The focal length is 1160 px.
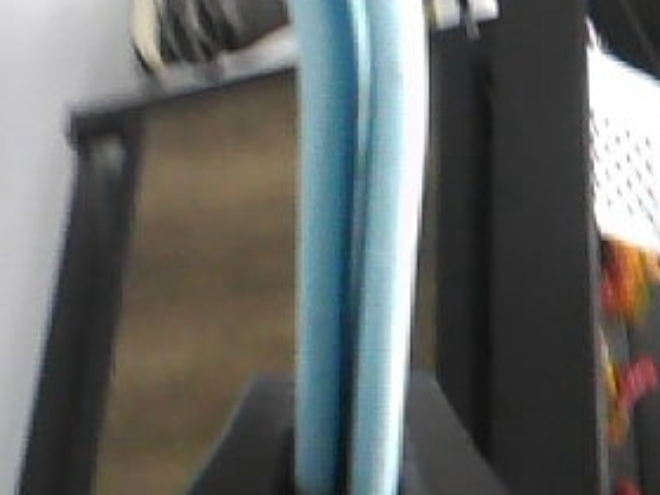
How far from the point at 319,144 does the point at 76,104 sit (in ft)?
5.33

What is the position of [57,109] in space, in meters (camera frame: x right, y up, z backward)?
(-0.378, 0.193, -1.634)

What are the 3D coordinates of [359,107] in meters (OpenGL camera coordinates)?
(0.002, 0.011, -0.091)

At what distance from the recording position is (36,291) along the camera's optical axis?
1.52 meters

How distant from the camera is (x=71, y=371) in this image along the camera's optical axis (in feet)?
4.85

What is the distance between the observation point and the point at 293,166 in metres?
1.35

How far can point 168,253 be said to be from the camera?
141.9 centimetres

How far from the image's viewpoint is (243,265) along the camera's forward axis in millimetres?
1342

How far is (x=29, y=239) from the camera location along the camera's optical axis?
5.024ft

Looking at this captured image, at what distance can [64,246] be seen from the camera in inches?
61.91

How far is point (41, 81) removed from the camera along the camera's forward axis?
1616mm

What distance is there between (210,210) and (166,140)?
139 mm

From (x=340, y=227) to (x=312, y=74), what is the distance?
1.2cm

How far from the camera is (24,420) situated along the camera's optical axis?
1476 mm

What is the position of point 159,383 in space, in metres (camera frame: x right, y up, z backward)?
(-0.193, -0.154, -1.352)
